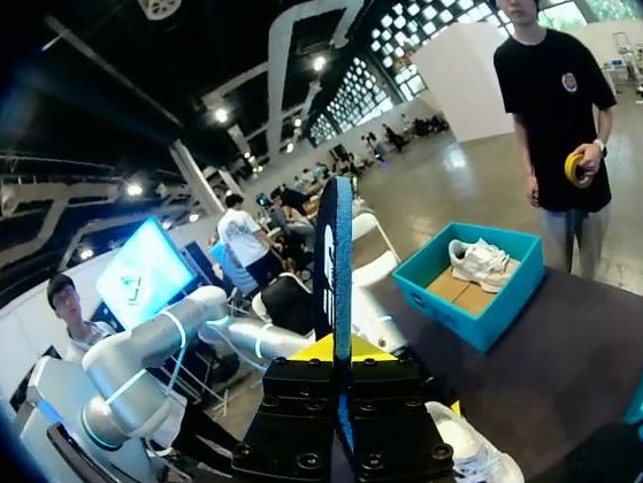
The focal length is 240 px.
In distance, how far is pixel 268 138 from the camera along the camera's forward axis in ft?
23.93

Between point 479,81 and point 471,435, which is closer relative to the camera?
point 471,435

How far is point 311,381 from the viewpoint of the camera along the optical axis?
7.6 centimetres

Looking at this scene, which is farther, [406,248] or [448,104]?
[448,104]

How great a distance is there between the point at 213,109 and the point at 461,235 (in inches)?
277.52

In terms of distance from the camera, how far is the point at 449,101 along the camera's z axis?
4592 millimetres

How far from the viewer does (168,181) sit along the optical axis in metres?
6.21

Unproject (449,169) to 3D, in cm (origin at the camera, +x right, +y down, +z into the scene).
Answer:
(241.5, -140.1, 403.1)

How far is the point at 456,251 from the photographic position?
26.77 inches

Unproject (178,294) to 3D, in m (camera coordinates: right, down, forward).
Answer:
(-1.244, 0.450, 1.801)

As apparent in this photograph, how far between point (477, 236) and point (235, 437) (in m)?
2.34

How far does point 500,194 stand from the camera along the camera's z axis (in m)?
2.28

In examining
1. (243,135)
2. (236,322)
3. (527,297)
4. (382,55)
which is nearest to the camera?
(527,297)

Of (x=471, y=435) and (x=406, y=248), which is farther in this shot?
(x=406, y=248)

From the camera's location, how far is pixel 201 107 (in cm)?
517.9

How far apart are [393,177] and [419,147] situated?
1.90 metres

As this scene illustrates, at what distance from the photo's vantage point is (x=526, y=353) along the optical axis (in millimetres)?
349

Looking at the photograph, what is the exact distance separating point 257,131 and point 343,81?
3407mm

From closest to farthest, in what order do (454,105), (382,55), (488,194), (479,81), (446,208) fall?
(488,194) < (446,208) < (479,81) < (454,105) < (382,55)

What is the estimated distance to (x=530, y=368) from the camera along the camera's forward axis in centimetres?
31.3

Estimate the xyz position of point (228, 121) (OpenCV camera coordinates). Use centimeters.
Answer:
(-293.8, -367.8, 642.4)

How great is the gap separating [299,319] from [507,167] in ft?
11.43

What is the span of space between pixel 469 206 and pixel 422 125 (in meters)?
5.23
